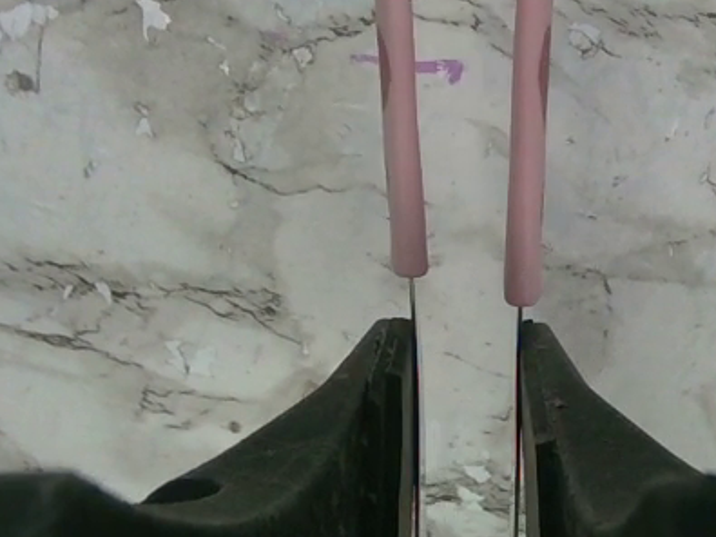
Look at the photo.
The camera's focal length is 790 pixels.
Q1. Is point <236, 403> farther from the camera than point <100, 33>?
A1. yes

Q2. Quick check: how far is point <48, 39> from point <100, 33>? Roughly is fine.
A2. approximately 12 millimeters

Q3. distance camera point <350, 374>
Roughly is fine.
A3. approximately 116 millimeters

